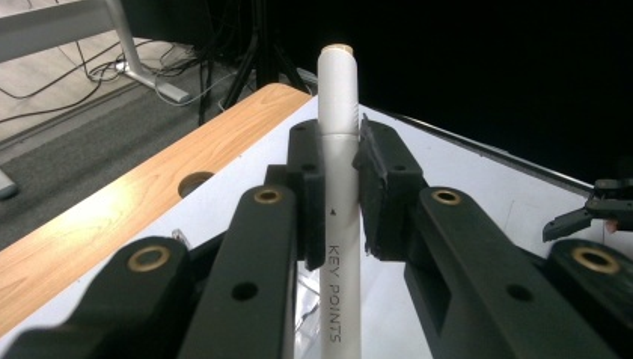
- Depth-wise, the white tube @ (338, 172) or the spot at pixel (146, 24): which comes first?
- The white tube @ (338, 172).
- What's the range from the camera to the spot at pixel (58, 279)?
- 29.3 centimeters.
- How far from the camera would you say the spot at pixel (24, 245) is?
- 31.5 centimeters.
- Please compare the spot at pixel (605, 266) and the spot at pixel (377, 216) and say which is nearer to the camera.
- The spot at pixel (605, 266).
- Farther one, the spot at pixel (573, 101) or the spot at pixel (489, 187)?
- The spot at pixel (573, 101).
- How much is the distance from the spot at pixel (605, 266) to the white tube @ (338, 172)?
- 6.5 centimeters.
